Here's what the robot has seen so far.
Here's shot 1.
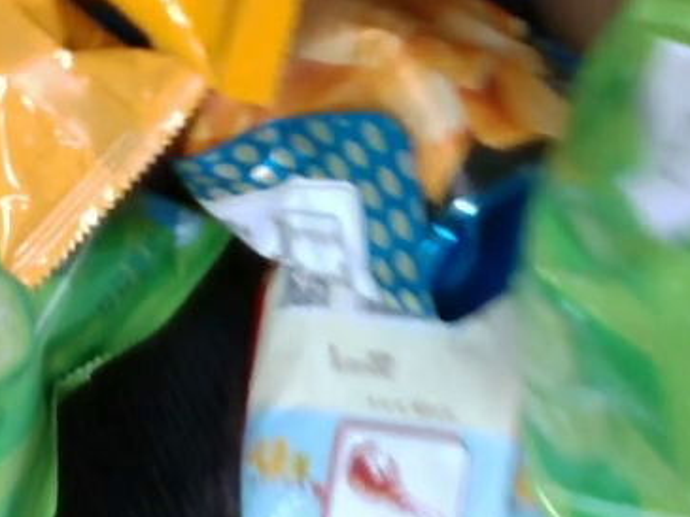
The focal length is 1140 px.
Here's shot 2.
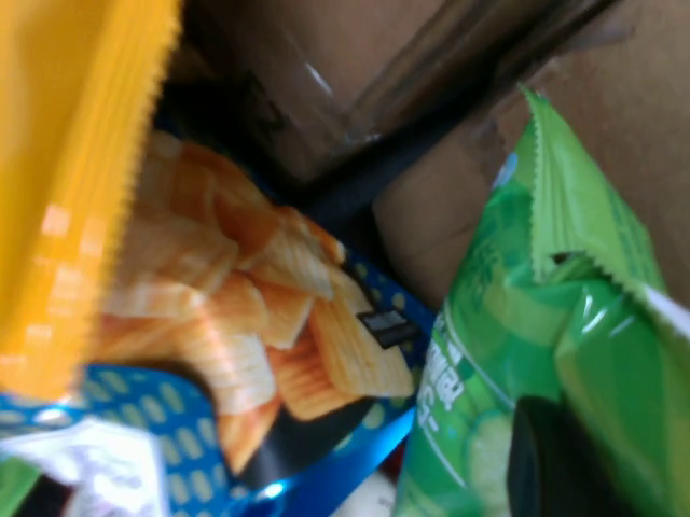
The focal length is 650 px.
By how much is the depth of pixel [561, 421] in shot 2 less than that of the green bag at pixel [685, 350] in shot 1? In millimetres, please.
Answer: 141 mm.
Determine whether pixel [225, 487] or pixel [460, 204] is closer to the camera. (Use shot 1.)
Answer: Pixel [460, 204].
